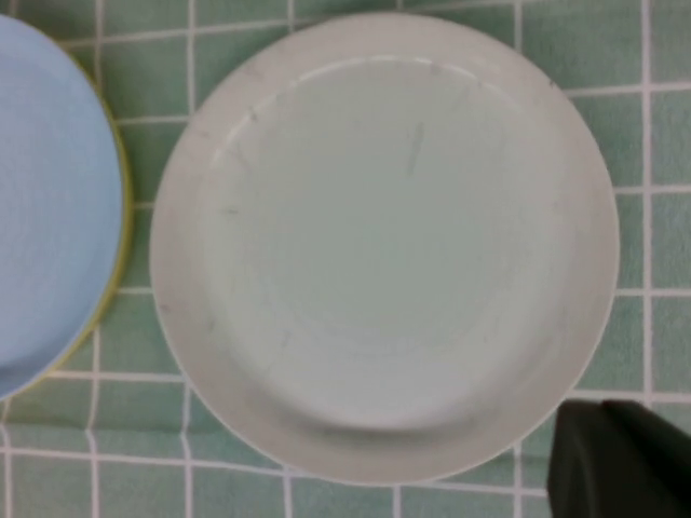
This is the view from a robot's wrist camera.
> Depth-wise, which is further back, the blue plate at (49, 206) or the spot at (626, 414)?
blue plate at (49, 206)
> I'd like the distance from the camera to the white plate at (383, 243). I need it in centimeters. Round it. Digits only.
29
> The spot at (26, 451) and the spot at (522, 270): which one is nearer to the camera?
spot at (522, 270)
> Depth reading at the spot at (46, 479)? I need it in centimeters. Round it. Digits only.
33
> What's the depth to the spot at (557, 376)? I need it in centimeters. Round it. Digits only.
26
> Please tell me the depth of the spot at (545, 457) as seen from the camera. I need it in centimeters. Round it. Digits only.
27
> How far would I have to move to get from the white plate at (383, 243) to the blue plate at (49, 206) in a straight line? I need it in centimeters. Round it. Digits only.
17
